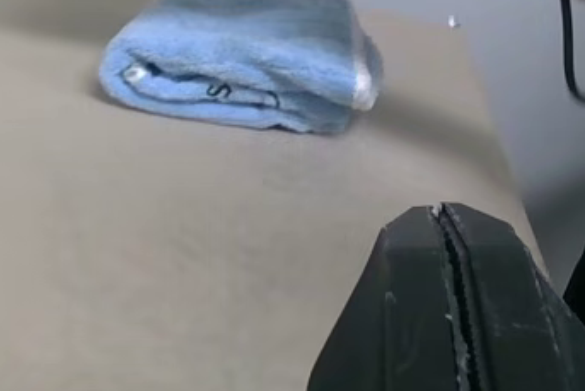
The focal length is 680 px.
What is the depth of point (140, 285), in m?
0.269
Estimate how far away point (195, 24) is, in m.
0.408
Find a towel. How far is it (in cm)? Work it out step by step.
Location: (241, 53)
Endpoints: (119, 35), (380, 72)
Size in the image = √((380 − 119)² + (72 − 35)²) = 264 px
Actual size ≈ 15.7 cm
Distance from the camera = focal length × actual size / size in the image = 680 × 15.7 / 264 = 40.4 cm
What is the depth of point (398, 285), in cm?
7.3
